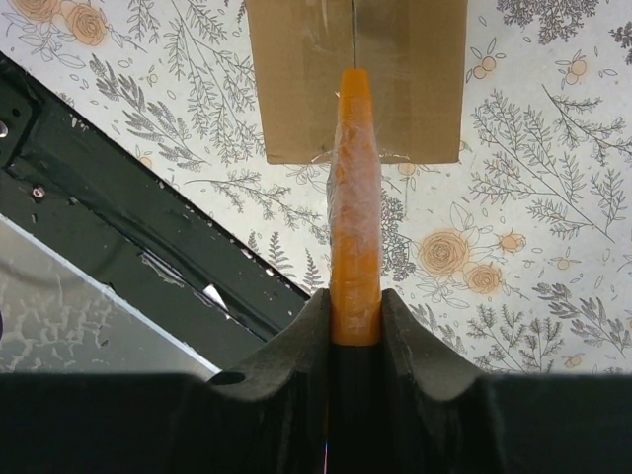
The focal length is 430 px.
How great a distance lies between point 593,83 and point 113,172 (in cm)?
37.4

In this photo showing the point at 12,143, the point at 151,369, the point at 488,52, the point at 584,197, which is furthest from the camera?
the point at 151,369

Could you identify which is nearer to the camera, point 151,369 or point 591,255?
point 591,255

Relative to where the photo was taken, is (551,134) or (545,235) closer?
(551,134)

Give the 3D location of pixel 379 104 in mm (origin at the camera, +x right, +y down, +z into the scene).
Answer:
(29, -60, 193)

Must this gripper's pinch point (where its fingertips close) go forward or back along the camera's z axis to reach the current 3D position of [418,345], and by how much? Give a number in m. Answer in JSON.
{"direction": "back", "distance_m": 0.060}

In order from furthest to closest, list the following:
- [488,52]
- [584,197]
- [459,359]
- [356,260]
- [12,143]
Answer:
[12,143] → [584,197] → [488,52] → [356,260] → [459,359]

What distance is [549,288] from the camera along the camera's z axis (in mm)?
339

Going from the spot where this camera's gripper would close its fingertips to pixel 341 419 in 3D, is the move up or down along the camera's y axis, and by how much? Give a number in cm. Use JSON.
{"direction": "down", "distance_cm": 2.7}

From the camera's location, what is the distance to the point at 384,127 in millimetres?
198

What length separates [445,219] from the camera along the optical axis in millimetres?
333

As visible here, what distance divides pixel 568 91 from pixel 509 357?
0.230 metres

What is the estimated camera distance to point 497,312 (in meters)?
0.355

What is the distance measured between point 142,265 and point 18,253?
0.120 meters

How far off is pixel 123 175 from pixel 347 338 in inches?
12.20

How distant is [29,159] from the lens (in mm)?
375

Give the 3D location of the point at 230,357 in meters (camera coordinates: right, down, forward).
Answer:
(-0.081, 0.116, 0.418)

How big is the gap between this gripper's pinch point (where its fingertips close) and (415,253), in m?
0.211

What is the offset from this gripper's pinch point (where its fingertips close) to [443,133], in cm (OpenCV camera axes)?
(4.6, -6.8, 4.7)

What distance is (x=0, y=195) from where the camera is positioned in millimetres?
391

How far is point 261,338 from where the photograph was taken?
40.4 centimetres

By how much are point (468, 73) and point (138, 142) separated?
258 mm

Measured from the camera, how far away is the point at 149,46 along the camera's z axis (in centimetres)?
32.4

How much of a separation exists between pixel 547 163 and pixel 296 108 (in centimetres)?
20.7

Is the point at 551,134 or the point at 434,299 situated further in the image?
the point at 434,299

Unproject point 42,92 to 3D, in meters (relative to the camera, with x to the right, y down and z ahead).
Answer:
(-0.211, -0.112, 0.352)

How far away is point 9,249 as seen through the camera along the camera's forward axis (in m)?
0.415
